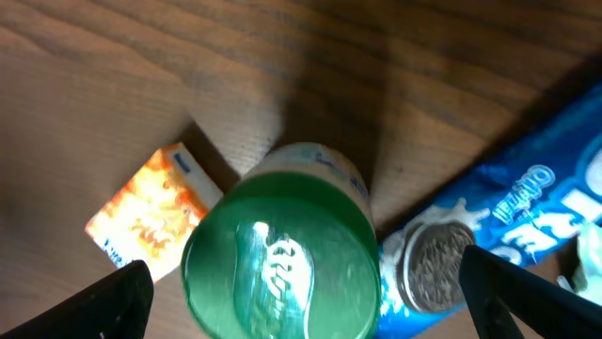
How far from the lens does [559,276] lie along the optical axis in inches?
6.47

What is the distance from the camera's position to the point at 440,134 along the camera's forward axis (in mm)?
158

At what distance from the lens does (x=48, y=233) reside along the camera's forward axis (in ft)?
0.709

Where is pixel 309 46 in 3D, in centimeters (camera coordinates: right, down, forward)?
(0.6, -6.3, 15.7)

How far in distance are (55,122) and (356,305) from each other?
0.211 m

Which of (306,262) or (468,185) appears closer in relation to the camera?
(306,262)

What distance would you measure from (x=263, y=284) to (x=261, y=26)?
12.7 cm

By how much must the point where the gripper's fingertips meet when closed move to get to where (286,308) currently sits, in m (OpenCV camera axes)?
(-0.004, 0.010, 0.002)

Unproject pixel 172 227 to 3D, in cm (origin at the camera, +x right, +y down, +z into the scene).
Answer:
(-6.7, 3.1, 16.2)

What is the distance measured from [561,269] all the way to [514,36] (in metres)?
0.127

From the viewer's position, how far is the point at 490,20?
0.141m

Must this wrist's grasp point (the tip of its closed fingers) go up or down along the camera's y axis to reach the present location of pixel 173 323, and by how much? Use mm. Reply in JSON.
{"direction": "down", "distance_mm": 78}

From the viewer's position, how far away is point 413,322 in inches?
6.17

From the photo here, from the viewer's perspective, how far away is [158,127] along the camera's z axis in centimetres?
18.2

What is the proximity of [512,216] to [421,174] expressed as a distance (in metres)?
0.045

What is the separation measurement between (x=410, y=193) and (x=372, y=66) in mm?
71

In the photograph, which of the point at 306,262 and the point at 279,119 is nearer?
the point at 306,262

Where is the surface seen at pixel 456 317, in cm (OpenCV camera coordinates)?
(9.6, 9.0, 18.3)

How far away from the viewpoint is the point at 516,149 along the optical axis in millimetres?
141

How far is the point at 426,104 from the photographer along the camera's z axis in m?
0.155

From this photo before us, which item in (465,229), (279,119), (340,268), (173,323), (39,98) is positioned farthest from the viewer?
(173,323)

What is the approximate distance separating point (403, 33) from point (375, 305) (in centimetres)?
12.4

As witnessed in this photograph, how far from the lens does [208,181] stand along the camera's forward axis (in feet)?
0.578

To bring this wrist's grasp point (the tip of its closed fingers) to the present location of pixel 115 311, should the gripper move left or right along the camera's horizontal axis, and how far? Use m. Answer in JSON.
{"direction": "left", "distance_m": 0.045}

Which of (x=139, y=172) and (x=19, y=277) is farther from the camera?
(x=19, y=277)

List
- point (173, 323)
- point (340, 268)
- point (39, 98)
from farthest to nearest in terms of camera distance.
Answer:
point (173, 323) → point (39, 98) → point (340, 268)

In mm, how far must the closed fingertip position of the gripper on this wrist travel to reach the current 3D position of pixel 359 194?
51
